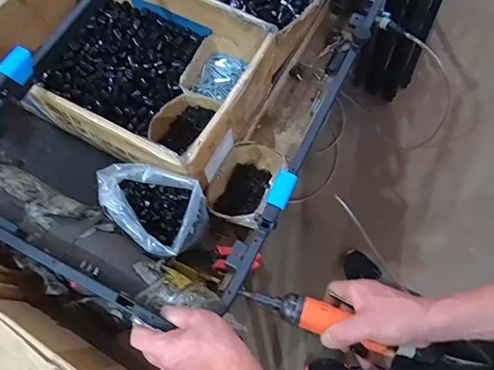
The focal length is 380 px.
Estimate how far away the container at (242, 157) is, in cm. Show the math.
Edge pixels: (263, 145), (225, 220)
Real size ≈ 18.0 cm
Size in pixels = √((263 − 225)² + (220 − 145)²) = 84 px
Distance from the camera = focal length × real size / size in pixels = 380 × 18.0 / 84 = 81.4 cm
